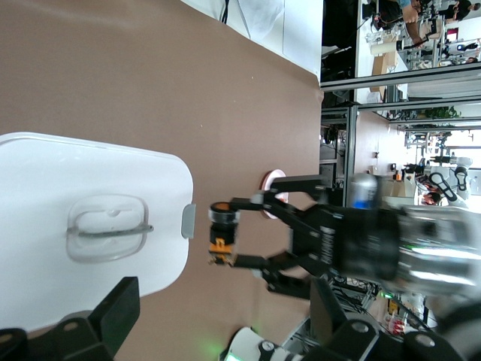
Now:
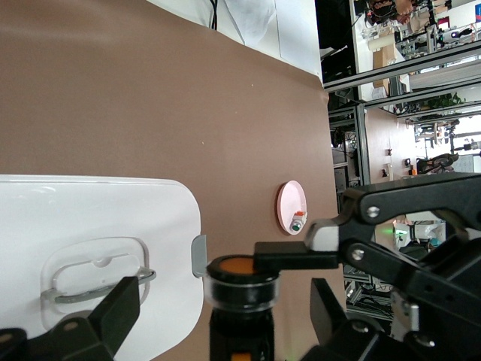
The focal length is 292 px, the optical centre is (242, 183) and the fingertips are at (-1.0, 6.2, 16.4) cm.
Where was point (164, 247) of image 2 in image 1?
[161, 208]
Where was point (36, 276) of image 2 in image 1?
[64, 216]
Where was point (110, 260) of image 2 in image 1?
[118, 212]
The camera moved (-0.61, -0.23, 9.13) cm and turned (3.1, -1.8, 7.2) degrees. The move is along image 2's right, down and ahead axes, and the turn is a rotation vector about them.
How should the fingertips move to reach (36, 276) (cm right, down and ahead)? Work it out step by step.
Same point in image 1: (64, 216)
Lens distortion: small
Without the rotation = (64, 216) rotated by (-3.1, 1.8, -7.2) degrees = (81, 253)
Disparity in x = 81 - 36 = 45 px
Pixels from centre = 81 - 242 = -161 px
Depth = (focal length * move right - pixels from centre * move ahead) / disparity = (292 * (-0.61) - (-161) * 9.13) / 45 = (-178.12 - (-1469.93)) / 45 = 1291.81 / 45 = 28.7 cm
Right of the camera ≈ -20.5 cm
Down from the camera ≈ 9.2 cm
Offset = (right, down, depth) - fingertips = (-20.5, 9.2, 28.7) - (-1.0, 6.2, 16.4) = (-19.5, 3.0, 12.3) cm
If I closed now, would that point be between the fingertips? no
